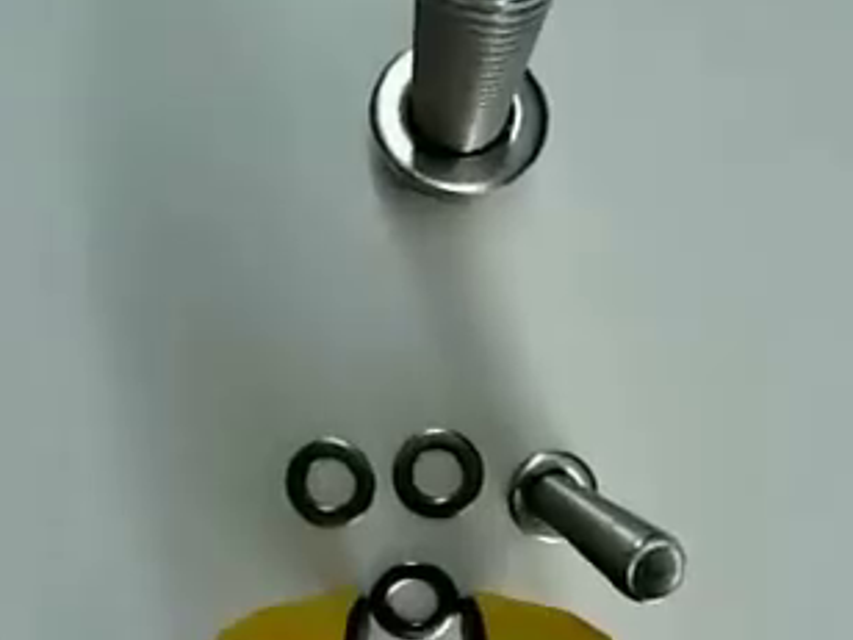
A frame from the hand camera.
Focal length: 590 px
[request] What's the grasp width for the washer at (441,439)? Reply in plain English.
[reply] The width of the washer at (441,439) is 2.0 centimetres.
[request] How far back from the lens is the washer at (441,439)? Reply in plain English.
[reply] From the look of it, the washer at (441,439) is 12.8 centimetres from the camera.
